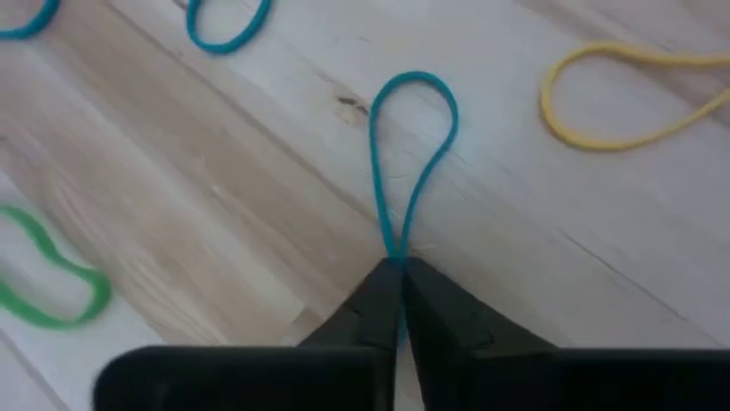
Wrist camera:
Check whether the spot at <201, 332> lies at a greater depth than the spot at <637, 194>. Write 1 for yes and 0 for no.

1

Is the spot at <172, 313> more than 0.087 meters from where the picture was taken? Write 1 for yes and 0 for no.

1

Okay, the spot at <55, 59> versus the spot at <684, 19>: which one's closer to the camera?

the spot at <684, 19>

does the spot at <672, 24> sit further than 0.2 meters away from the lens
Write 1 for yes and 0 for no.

0

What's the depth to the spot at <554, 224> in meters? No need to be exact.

0.10 meters

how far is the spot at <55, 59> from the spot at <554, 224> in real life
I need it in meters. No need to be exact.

0.17 meters

